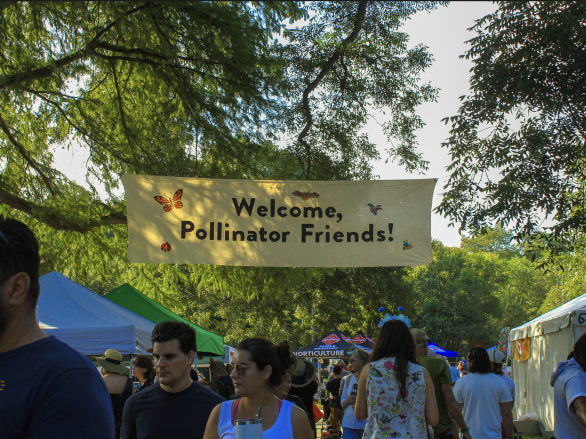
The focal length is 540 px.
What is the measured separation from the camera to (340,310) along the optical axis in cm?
2728

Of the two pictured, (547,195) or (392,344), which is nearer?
(392,344)

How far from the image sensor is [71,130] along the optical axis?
33.6 feet

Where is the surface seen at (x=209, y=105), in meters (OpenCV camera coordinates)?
(-1.52, -2.08, 9.86)

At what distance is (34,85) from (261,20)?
3.90m

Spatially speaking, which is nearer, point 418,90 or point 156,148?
point 156,148

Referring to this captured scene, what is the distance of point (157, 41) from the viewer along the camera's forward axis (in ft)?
30.2

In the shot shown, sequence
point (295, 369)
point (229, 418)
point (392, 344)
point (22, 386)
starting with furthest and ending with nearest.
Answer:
point (295, 369) > point (392, 344) > point (229, 418) > point (22, 386)

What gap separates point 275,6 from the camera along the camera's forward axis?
802 cm

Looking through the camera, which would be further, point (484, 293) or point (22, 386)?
point (484, 293)

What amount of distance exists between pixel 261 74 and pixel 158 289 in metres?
6.01

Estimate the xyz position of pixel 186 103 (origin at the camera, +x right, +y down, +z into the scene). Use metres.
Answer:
(-1.96, -2.15, 9.93)

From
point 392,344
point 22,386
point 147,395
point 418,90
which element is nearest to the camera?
point 22,386

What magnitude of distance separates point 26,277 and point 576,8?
929 cm

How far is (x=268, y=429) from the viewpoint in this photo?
2796 mm

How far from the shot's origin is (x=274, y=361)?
3.05 m

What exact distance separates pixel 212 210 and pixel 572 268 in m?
14.6

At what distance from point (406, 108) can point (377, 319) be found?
17.3 meters

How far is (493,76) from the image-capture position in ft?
30.4

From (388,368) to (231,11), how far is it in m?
6.62

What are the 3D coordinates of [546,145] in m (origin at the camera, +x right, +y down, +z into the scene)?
(4.58, -1.33, 9.69)

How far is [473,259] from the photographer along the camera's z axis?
63.6 meters

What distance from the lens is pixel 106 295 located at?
10.4 metres
